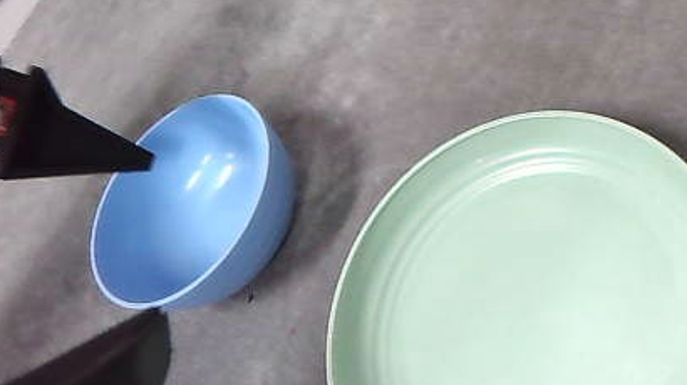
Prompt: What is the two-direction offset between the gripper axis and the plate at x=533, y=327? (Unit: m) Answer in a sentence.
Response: The alignment correction needed for the plate at x=533, y=327 in the gripper frame is 0.040 m right and 0.133 m down.

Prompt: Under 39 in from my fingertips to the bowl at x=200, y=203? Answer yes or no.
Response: Yes

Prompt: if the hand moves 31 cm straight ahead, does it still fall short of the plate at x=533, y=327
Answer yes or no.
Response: No

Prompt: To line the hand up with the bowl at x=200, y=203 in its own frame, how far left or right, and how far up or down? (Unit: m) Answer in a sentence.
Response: The alignment correction needed for the bowl at x=200, y=203 in the end effector's frame is 0.162 m left and 0.142 m down.

